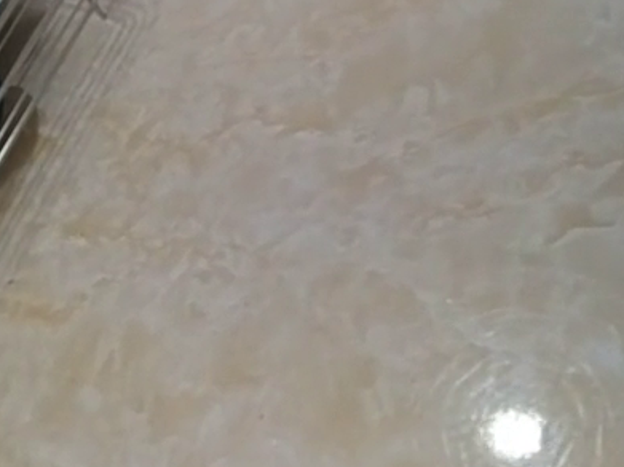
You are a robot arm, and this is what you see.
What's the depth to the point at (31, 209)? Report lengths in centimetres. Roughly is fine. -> about 47 centimetres
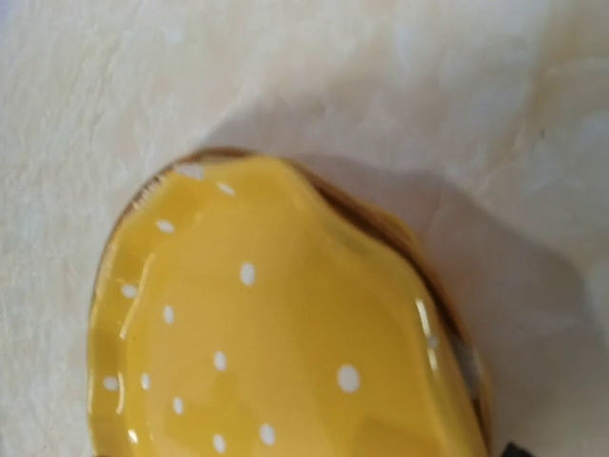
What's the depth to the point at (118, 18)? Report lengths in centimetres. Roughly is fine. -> about 30 centimetres
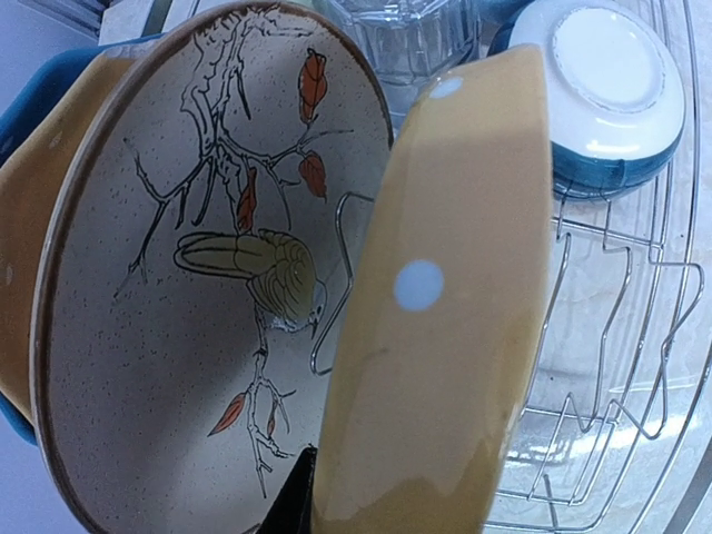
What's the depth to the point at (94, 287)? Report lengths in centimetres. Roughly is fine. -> about 7 centimetres
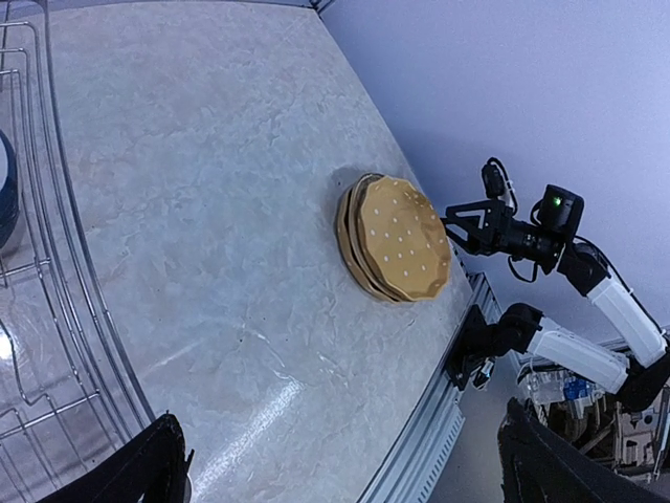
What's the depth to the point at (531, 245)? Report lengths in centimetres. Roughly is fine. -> about 52 centimetres
